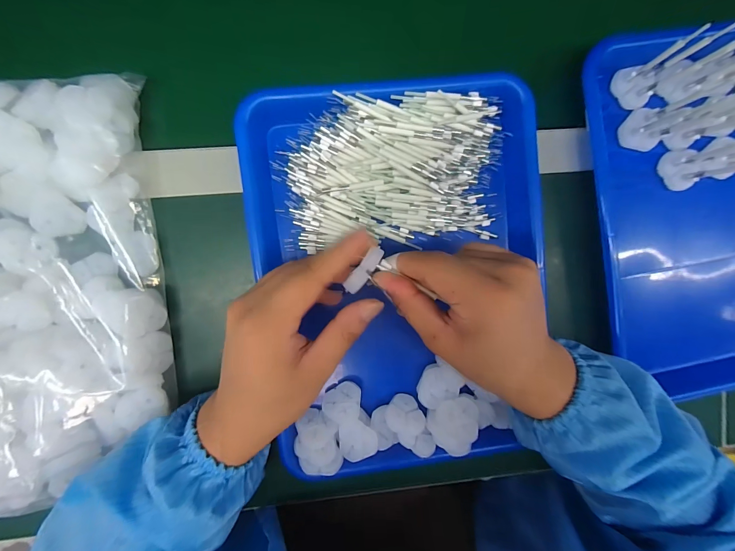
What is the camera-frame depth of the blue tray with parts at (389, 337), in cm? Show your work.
Edge pixels: (387, 82), (387, 469)
Physical span across the view: about 34.0 cm
Apparent span = 469 - 82 = 387 px
Focal length: about 320 px
Depth = focal length * physical span / apparent span = 320 * 34.0 / 387 = 28.1 cm
